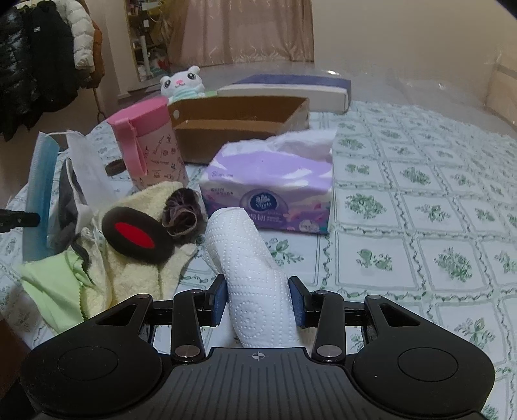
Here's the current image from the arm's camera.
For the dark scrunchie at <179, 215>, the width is 47 millimeters.
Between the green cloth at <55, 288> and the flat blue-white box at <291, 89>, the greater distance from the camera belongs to the flat blue-white box.
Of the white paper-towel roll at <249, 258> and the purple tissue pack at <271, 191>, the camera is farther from the purple tissue pack.
